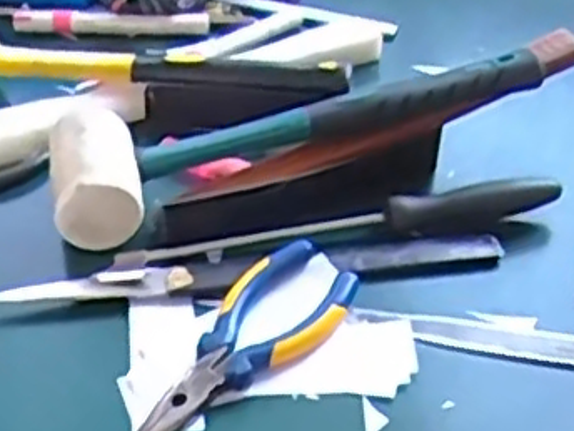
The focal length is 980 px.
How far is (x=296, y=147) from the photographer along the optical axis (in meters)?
0.559

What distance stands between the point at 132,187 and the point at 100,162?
2.1cm

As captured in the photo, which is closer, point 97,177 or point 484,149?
point 97,177

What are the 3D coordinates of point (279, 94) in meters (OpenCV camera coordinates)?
(-0.005, -0.076, 0.617)

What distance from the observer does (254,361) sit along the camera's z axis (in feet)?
1.507

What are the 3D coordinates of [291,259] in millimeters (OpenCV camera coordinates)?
(2, 23, 509)

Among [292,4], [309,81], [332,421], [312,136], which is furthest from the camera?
[292,4]

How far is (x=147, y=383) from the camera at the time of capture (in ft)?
1.507

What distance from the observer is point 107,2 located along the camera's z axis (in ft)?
2.528

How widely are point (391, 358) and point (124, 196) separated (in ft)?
0.544

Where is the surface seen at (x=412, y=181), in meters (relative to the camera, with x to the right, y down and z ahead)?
(0.077, -0.021, 0.599)

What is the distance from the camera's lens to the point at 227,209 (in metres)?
0.540

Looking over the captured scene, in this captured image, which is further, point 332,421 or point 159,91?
point 159,91

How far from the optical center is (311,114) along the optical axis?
552 millimetres

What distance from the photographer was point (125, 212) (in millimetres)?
526

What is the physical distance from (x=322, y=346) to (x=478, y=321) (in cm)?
8.5

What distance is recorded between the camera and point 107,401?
0.454 m

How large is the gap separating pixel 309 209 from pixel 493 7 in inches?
14.37

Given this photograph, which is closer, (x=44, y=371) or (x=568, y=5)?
(x=44, y=371)

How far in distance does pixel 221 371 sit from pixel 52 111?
0.218 m

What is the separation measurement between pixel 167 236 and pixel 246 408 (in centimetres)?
12.2

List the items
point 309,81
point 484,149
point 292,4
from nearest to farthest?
point 309,81
point 484,149
point 292,4

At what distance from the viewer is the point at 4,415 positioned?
17.61 inches
